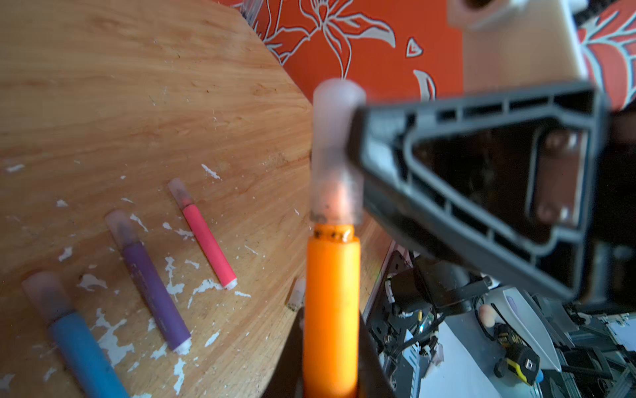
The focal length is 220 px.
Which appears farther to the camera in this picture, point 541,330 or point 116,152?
point 541,330

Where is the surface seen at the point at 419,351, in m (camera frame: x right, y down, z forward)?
(0.165, 0.256, 0.383)

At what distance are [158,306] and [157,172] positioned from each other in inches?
5.60

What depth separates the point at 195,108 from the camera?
1.133ft

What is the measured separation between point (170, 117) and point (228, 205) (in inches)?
5.66

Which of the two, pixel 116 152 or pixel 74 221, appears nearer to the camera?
pixel 74 221

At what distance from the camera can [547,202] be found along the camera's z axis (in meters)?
0.07

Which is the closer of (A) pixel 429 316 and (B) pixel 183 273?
(B) pixel 183 273

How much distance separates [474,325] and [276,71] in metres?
0.78

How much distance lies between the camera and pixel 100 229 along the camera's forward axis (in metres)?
0.20

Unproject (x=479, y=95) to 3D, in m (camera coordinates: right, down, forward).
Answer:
(0.044, -0.025, 0.062)

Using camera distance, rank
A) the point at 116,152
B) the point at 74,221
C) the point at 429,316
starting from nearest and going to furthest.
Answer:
the point at 74,221
the point at 116,152
the point at 429,316

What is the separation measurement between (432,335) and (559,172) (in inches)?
18.05

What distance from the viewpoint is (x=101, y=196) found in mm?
216

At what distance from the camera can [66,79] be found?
25.0cm

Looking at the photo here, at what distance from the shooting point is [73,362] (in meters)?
0.15

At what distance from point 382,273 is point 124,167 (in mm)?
412

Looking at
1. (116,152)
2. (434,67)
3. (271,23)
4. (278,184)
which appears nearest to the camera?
(116,152)

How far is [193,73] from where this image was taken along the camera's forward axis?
38.2 cm

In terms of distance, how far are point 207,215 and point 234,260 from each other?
0.06 m

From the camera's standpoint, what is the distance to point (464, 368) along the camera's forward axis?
1.425 ft

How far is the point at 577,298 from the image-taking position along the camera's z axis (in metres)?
0.07

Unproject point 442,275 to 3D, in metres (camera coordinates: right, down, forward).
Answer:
(0.169, 0.112, 0.317)
